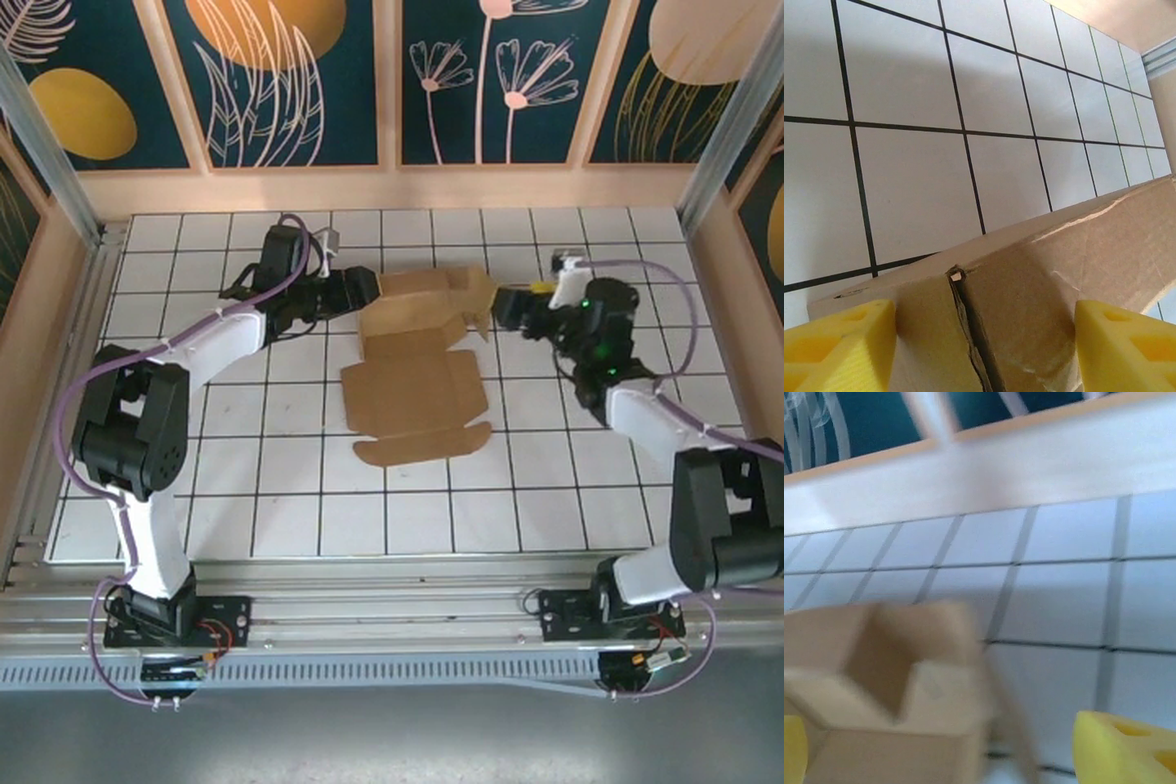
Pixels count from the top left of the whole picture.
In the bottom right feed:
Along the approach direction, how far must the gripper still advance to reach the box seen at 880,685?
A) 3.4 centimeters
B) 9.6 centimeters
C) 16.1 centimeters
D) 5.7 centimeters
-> B
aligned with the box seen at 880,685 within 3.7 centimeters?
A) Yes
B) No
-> B
